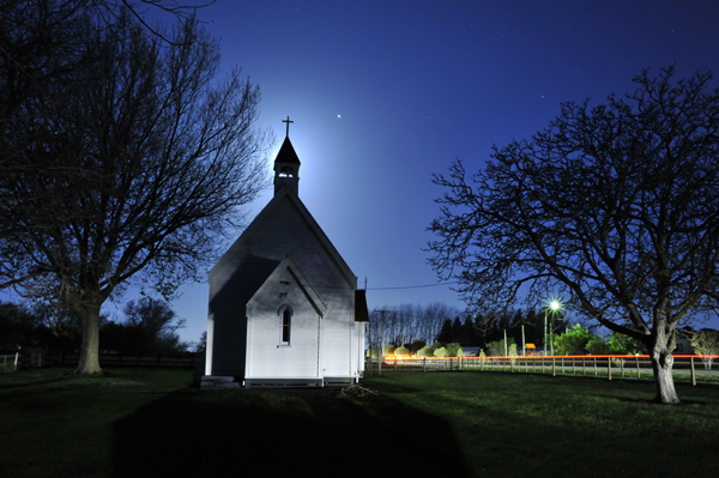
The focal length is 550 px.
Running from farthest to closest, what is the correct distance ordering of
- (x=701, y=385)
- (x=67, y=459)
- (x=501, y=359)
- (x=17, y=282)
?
(x=501, y=359) > (x=701, y=385) > (x=17, y=282) > (x=67, y=459)

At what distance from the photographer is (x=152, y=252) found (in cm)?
3022

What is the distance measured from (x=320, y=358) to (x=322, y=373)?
1043 millimetres

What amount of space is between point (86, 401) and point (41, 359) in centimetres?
3030

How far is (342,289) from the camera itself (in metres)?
27.1

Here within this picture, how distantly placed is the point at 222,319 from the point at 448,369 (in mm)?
31427

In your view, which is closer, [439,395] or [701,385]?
[439,395]

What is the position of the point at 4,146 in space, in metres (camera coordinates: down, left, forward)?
(-1.70, 6.53, 10.09)

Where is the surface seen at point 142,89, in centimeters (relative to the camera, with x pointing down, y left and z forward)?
(-722, 1048, 2645)

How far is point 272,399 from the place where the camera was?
60.1ft

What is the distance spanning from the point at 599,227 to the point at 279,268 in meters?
13.0

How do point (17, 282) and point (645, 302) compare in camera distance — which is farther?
point (645, 302)

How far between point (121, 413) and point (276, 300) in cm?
1016

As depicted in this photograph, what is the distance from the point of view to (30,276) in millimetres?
13141

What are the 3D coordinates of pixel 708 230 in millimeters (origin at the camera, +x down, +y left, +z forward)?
(-230, -9571, 15039)

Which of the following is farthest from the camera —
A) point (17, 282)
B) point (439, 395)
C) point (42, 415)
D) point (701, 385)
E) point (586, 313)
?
point (701, 385)

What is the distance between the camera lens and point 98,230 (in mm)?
25000

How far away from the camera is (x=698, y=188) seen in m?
16.5

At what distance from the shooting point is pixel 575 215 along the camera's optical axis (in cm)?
1688

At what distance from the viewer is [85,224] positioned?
1902 centimetres

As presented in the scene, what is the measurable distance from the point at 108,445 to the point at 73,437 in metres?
1.28

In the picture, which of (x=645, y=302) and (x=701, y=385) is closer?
(x=645, y=302)

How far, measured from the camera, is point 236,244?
25.7 meters
